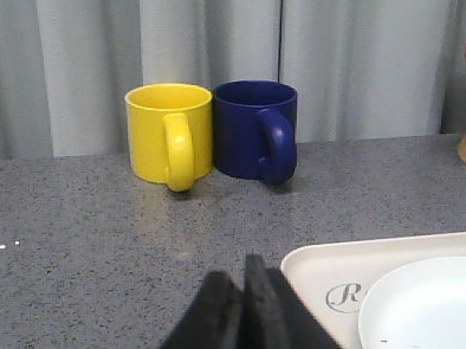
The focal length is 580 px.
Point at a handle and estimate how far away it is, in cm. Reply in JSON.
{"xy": [181, 157], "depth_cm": 53.2}
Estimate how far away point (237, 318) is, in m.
0.104
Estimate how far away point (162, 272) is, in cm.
45.0
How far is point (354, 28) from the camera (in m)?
0.651
